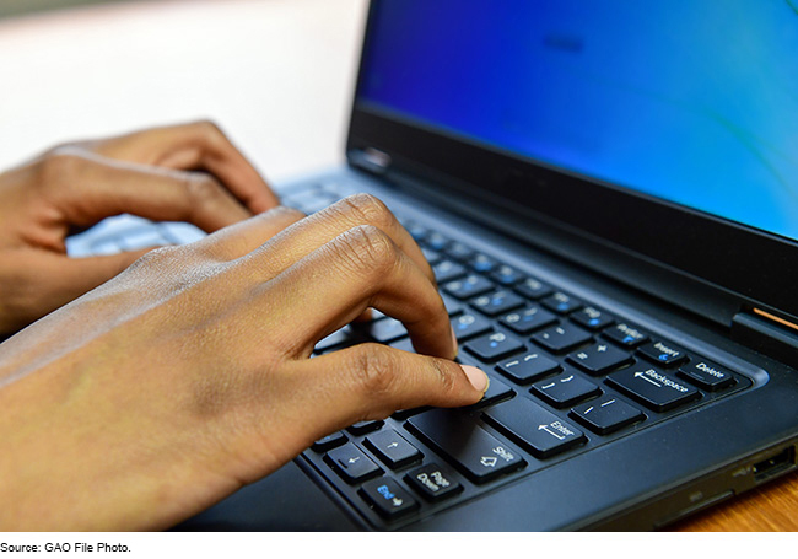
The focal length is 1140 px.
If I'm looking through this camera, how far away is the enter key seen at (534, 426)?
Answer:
30.9cm.
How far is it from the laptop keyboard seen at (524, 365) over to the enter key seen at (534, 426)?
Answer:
3.3cm.
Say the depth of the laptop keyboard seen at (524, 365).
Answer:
33.9cm.
